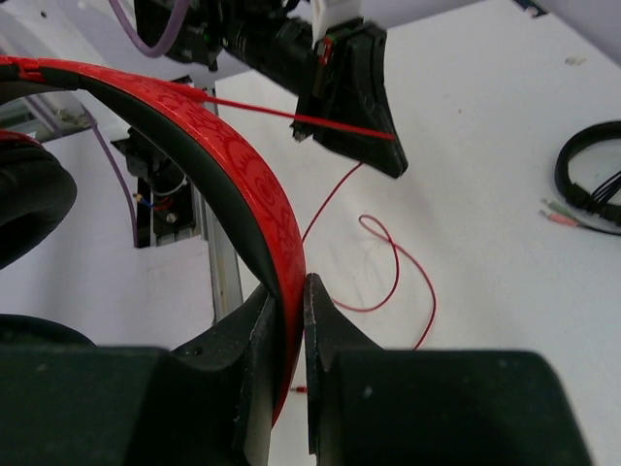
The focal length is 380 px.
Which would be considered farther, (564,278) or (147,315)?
(147,315)

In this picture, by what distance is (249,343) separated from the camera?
0.083m

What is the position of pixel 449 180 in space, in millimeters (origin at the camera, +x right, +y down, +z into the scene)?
(211, -89, 575)

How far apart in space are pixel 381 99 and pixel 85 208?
58.8 centimetres

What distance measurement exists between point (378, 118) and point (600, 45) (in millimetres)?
628

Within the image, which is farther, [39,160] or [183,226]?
[183,226]

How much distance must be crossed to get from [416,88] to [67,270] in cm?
68.2

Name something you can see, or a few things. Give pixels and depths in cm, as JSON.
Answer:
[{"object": "headband", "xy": [223, 165], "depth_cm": 10.6}]

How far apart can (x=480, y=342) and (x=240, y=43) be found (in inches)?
16.16

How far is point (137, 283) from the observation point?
0.570 meters

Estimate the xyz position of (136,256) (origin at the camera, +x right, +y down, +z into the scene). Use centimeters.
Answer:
(-27.6, 2.9, 59.8)

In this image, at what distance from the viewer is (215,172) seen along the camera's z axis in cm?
10.7

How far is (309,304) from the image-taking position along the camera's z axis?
0.114 metres

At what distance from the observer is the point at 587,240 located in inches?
19.15

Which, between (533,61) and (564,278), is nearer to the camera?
(564,278)

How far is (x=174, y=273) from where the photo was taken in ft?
1.868

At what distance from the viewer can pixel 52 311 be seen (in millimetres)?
570

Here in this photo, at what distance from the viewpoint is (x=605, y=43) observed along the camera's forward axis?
2.172 ft
